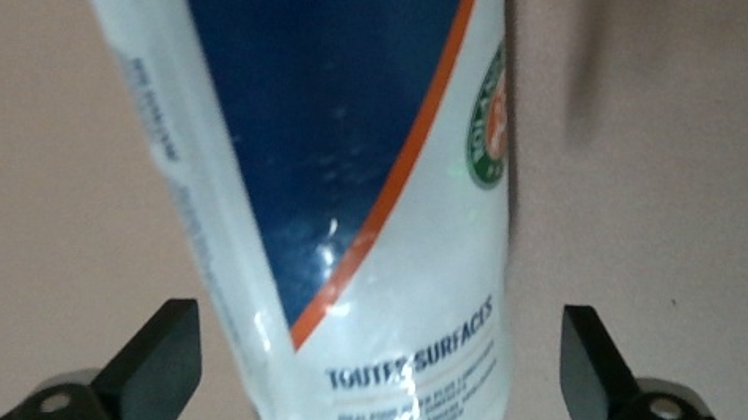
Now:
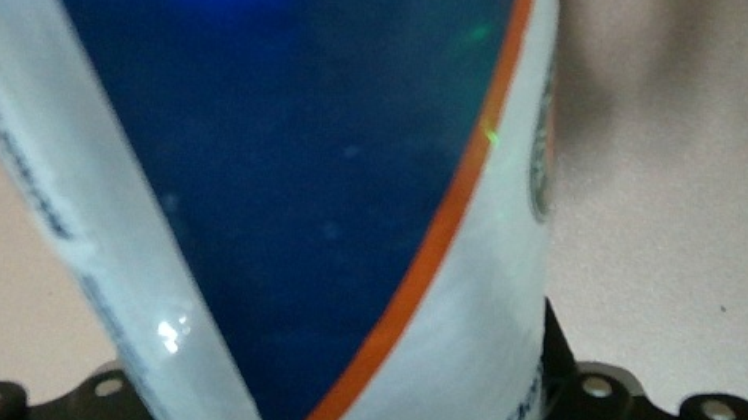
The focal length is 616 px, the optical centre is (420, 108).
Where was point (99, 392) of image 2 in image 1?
on the gripper
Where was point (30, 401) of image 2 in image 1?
on the gripper
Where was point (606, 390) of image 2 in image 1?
on the gripper
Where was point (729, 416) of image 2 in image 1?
on the gripper
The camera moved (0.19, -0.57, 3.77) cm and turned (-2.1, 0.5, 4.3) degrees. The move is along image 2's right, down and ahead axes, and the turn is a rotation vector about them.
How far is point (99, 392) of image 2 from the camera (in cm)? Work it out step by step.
In image 1: it moves with the camera, so can't triangulate
Depth ~ 10.9 cm
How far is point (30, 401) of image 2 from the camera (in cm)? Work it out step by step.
In image 1: it moves with the camera, so can't triangulate
Depth ~ 10.3 cm
